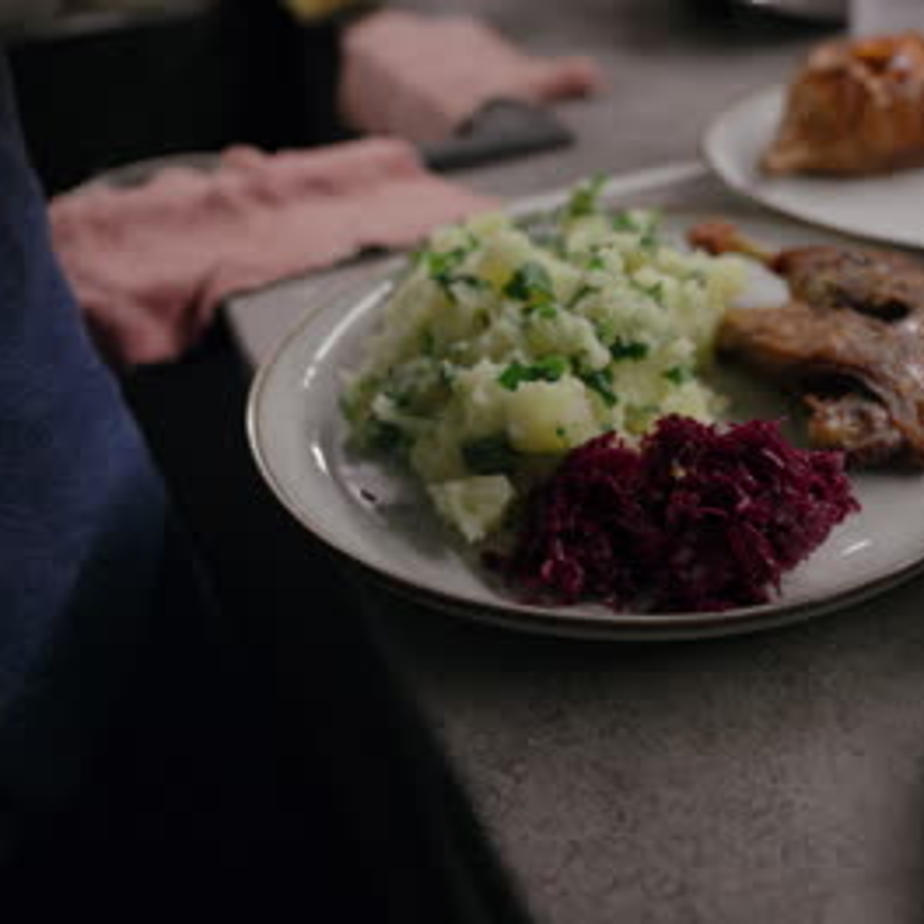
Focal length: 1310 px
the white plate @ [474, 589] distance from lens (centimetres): 40.2
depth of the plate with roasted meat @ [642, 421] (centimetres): 44.2
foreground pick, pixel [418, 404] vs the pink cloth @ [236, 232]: pixel [418, 404]
